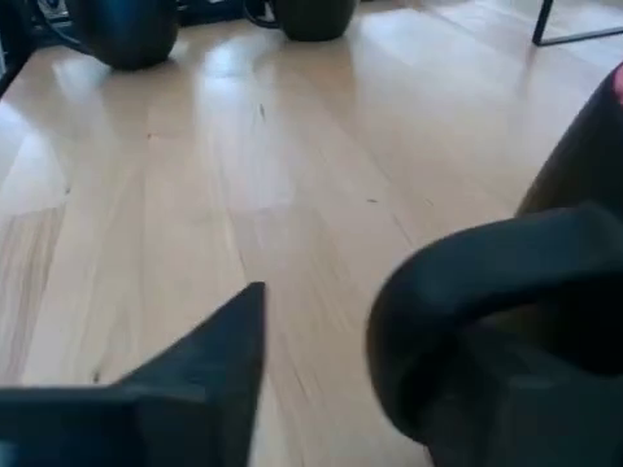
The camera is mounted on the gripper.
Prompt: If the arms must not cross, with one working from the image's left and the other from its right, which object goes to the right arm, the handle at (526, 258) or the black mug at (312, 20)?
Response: the handle

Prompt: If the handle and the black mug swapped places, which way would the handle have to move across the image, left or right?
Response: left

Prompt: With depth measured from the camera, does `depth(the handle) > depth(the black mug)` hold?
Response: no

